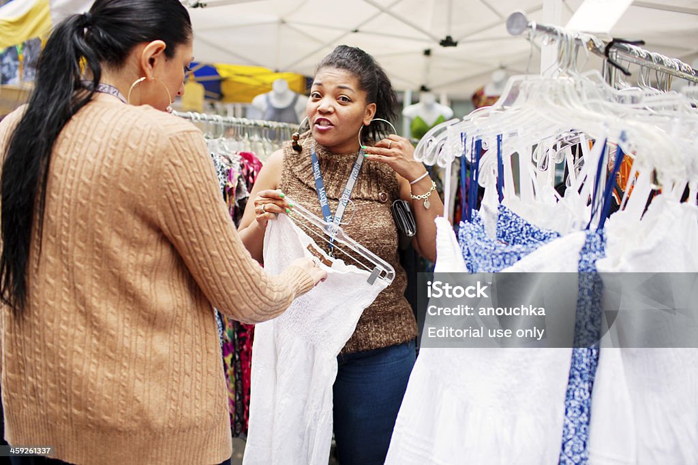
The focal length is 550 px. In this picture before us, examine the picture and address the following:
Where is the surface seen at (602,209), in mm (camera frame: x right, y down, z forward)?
(406, -37, 883)

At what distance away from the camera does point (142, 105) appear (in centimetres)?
90

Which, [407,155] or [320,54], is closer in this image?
[407,155]

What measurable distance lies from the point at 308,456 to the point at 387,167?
0.80 metres

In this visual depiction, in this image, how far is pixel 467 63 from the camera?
4328mm

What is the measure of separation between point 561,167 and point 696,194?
2.58 metres

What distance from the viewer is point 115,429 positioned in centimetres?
90

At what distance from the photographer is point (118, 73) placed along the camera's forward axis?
910 millimetres

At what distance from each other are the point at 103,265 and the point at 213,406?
0.31 m

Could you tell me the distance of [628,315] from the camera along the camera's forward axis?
0.86 metres

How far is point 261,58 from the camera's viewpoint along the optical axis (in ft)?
13.3

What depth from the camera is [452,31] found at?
3.82 metres

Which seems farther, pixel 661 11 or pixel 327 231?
pixel 661 11

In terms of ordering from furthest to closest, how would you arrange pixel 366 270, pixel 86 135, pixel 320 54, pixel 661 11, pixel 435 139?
pixel 320 54
pixel 661 11
pixel 366 270
pixel 435 139
pixel 86 135

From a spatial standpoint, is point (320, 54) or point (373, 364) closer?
point (373, 364)

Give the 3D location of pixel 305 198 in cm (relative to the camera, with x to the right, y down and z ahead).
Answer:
(-12, -9, 150)

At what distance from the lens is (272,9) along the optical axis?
3.53 metres

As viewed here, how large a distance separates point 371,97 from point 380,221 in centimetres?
37

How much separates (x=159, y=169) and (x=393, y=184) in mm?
816

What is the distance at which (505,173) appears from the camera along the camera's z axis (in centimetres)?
109

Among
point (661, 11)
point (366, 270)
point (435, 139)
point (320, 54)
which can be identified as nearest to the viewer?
point (435, 139)

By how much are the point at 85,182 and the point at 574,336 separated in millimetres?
807

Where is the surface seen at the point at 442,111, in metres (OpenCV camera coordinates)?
(0.69, -0.88, 4.04)
